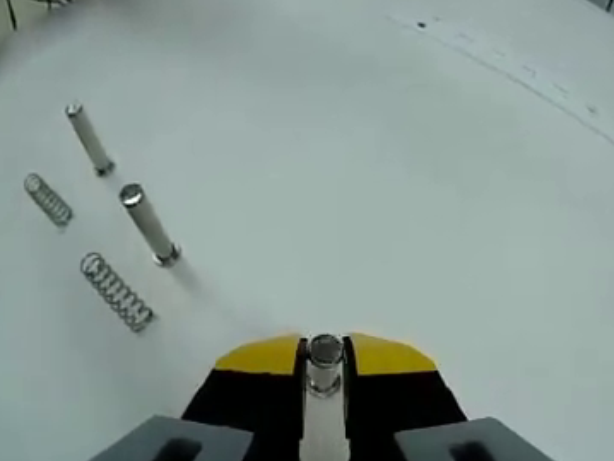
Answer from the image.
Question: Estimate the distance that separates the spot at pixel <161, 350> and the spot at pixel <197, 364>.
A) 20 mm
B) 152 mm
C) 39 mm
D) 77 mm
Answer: A

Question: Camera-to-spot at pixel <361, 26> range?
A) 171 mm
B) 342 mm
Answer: B

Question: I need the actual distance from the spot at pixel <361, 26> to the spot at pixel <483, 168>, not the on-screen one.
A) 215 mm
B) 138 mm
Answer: A

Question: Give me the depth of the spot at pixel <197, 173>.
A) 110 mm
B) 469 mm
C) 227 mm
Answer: C

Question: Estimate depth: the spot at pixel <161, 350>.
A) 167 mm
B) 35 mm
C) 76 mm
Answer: A

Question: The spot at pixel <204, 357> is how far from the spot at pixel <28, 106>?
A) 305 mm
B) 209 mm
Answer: A

